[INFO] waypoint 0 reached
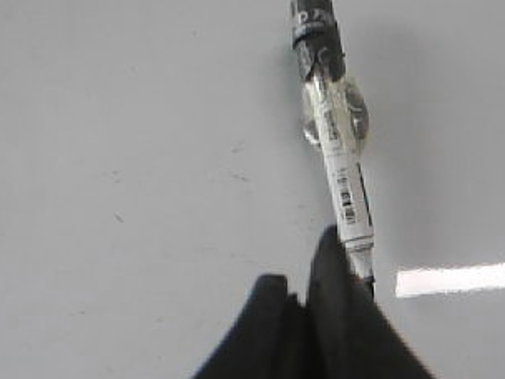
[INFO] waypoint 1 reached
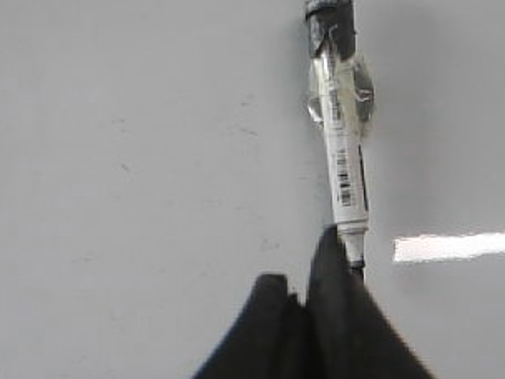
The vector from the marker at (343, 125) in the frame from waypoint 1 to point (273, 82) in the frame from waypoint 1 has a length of 0.05 m.
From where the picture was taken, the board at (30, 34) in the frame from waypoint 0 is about 0.39 m away.
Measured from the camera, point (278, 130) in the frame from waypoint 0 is 0.37 m away.
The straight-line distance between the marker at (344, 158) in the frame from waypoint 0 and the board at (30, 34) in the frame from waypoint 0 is 0.16 m.
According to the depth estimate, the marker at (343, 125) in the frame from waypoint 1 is 0.34 m from the camera.
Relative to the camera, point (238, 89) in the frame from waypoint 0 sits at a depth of 0.38 m.
